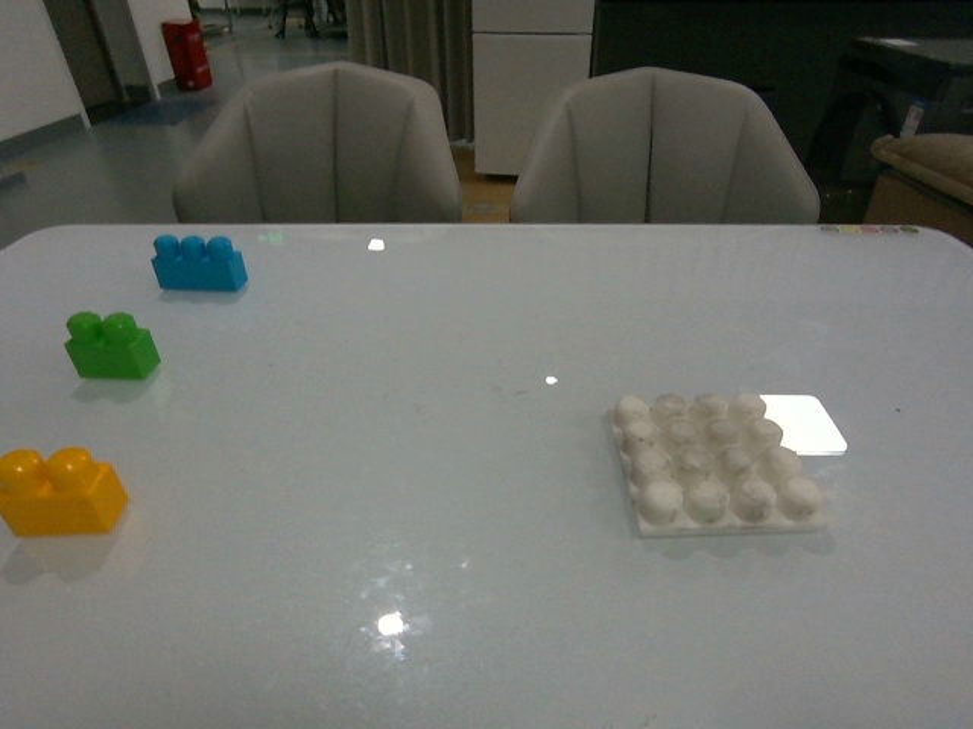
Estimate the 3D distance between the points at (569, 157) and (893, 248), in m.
0.511
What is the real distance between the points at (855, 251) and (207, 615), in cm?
96.5
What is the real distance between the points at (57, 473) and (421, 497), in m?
0.238
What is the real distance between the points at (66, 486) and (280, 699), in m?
0.200
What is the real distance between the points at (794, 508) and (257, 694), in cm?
35.0
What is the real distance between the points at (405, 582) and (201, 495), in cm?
17.1
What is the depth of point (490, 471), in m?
0.485
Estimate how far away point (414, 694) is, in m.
0.326
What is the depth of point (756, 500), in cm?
39.4
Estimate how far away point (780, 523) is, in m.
0.401
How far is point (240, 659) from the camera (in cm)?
33.9
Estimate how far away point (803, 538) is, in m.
0.405
